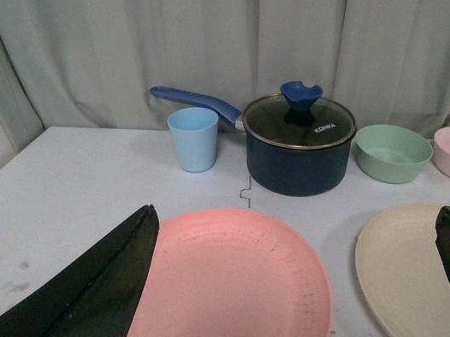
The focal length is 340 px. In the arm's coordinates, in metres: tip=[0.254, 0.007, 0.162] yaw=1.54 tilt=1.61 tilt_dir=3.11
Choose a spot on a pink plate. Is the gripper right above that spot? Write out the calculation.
Pink plate: at (233, 272)
Spot straight below the gripper: below the picture
Gap right in the picture ~ -0.027 m
Gap up in the picture ~ 0.190 m
Picture right, in the arm's axes = (cos(yaw), sin(yaw)) = (cos(1.54), sin(1.54)) = (0.031, 1.000)
Picture up, in the arm's axes = (-sin(yaw), cos(yaw)) = (-1.000, 0.031)
Move = gap right * picture right + gap up * picture up = -0.027 * (0.031, 1.000) + 0.190 * (-1.000, 0.031) = (-0.191, -0.021) m
Goal = tip + move = (0.254, 0.007) + (-0.191, -0.021) = (0.063, -0.014) m
Length of the move = sqrt((-0.191)**2 + (-0.021)**2) = 0.192 m
Lined up (within 0.02 m)? 0.192 >= 0.02, so no
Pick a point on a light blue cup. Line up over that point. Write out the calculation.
Light blue cup: at (199, 150)
Spot straight below the gripper: below the picture
Gap right in the picture ~ -0.090 m
Gap up in the picture ~ 0.373 m
Picture right, in the arm's axes = (cos(yaw), sin(yaw)) = (cos(1.54), sin(1.54)) = (0.031, 1.000)
Picture up, in the arm's axes = (-sin(yaw), cos(yaw)) = (-1.000, 0.031)
Move = gap right * picture right + gap up * picture up = -0.090 * (0.031, 1.000) + 0.373 * (-1.000, 0.031) = (-0.376, -0.078) m
Goal = tip + move = (0.254, 0.007) + (-0.376, -0.078) = (-0.122, -0.071) m
Length of the move = sqrt((-0.376)**2 + (-0.078)**2) = 0.384 m
Lined up before the move (within 0.02 m)? 0.384 >= 0.02, so no
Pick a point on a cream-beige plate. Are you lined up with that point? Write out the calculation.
Cream-beige plate: at (389, 234)
Spot straight below the gripper: below the picture
Gap right in the picture ~ 0.165 m
Gap up in the picture ~ 0.238 m
Picture right, in the arm's axes = (cos(yaw), sin(yaw)) = (cos(1.54), sin(1.54)) = (0.031, 1.000)
Picture up, in the arm's axes = (-sin(yaw), cos(yaw)) = (-1.000, 0.031)
Move = gap right * picture right + gap up * picture up = 0.165 * (0.031, 1.000) + 0.238 * (-1.000, 0.031) = (-0.233, 0.172) m
Goal = tip + move = (0.254, 0.007) + (-0.233, 0.172) = (0.021, 0.179) m
Length of the move = sqrt((-0.233)**2 + 0.172**2) = 0.290 m
Lined up (within 0.02 m)? 0.290 >= 0.02, so no
